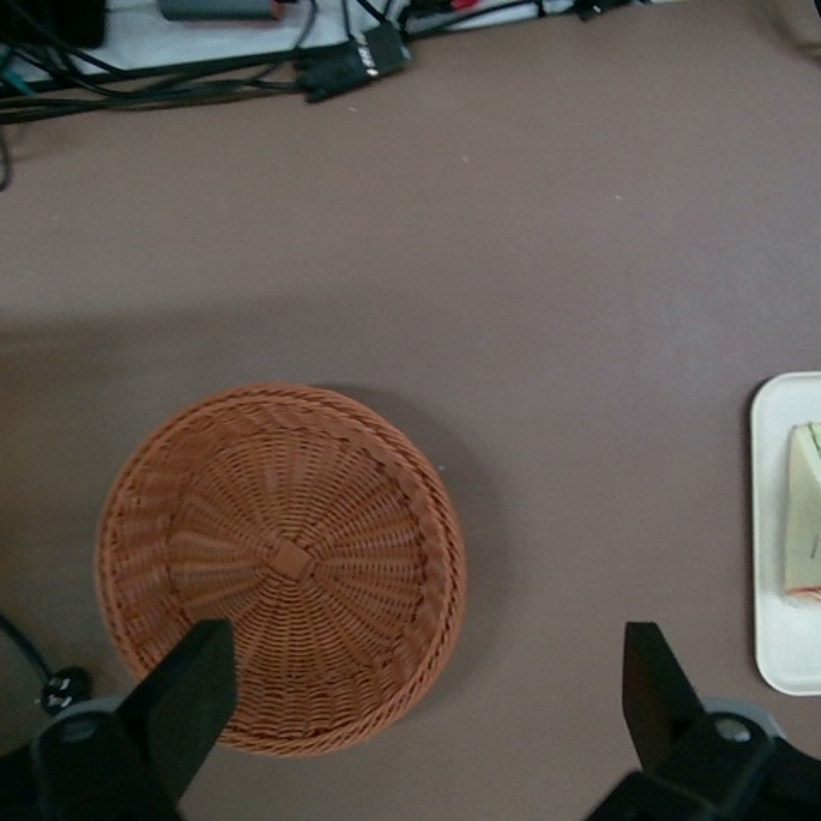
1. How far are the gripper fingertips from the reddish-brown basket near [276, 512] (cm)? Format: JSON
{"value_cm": 41.9}
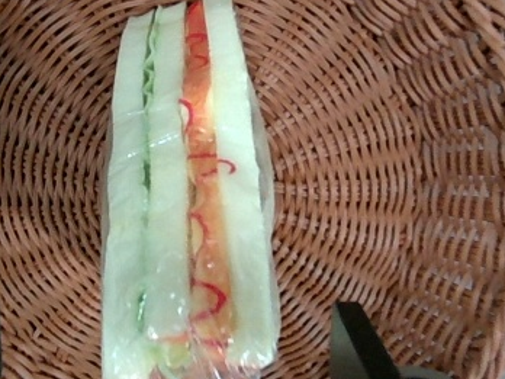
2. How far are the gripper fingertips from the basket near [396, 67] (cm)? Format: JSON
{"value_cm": 15.6}
